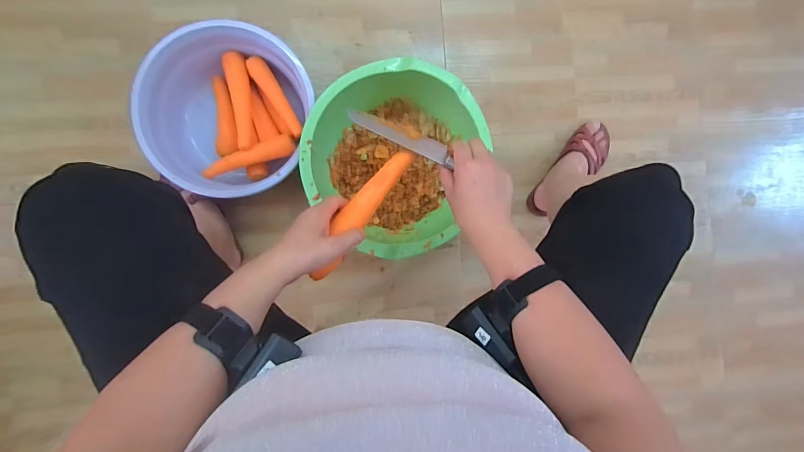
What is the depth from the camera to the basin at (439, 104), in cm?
71.3
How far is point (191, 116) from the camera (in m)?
0.630
